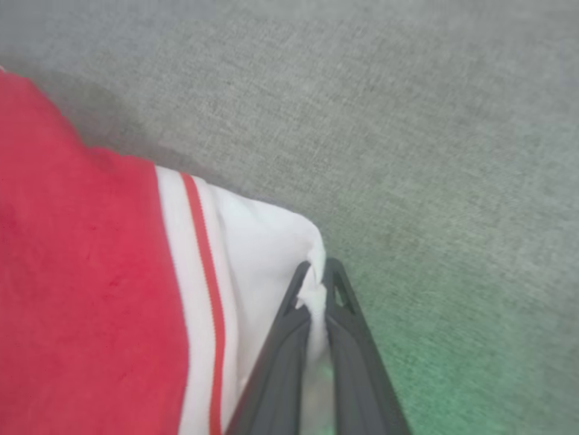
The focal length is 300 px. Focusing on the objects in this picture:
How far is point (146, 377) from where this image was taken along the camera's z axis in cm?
9.7

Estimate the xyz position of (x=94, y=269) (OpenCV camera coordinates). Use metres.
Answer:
(-0.066, 0.018, 0.105)

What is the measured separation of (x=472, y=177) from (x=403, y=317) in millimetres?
59

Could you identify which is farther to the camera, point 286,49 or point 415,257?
point 286,49

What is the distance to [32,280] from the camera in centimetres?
10.6

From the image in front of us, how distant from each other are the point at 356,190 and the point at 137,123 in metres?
0.099

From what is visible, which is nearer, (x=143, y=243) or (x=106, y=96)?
(x=143, y=243)

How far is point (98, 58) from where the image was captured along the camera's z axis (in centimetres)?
14.4

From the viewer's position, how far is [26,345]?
0.102 metres

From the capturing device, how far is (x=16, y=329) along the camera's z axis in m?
0.103

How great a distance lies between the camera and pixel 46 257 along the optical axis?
0.106 meters

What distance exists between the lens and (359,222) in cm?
11.2

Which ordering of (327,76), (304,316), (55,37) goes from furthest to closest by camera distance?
(55,37) > (327,76) > (304,316)

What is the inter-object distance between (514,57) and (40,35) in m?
0.226

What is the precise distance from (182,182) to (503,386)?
0.433 ft

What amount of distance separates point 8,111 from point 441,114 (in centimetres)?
16.2

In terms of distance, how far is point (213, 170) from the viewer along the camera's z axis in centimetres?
12.5

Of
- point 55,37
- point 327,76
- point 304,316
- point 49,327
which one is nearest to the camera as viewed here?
point 304,316

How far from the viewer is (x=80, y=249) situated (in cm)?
10.6

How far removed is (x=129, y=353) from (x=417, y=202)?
112 mm

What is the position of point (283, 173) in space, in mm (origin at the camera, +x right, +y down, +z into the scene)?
(-2, -18, 120)

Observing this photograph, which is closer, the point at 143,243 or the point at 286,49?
the point at 143,243

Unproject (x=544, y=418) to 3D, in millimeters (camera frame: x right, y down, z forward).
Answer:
(87, 69, 93)
